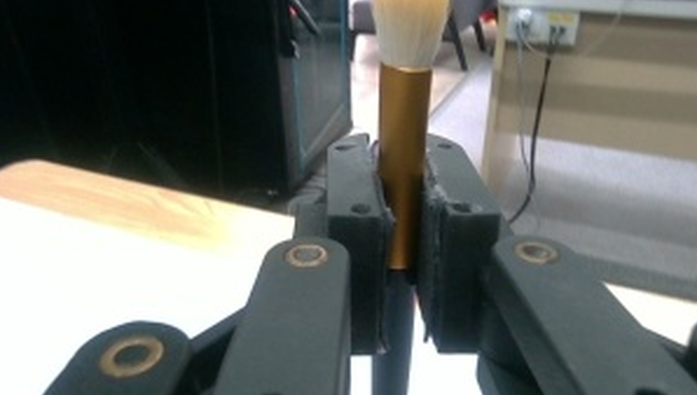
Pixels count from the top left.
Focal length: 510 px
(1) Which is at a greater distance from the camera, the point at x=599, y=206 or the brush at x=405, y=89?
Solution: The point at x=599, y=206 lies farther out.
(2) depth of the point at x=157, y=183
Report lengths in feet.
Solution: The camera is 5.0 feet from the point at x=157, y=183.
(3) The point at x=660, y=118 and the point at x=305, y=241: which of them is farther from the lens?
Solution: The point at x=660, y=118 is deeper.
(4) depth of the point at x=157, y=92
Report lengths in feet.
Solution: The depth is 4.6 feet.
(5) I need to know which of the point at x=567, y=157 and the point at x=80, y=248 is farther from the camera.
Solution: Probably the point at x=567, y=157.
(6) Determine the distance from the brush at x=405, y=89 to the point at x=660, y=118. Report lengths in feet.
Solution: Estimated: 4.7 feet.
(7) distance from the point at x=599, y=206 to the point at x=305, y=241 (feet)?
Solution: approx 6.1 feet
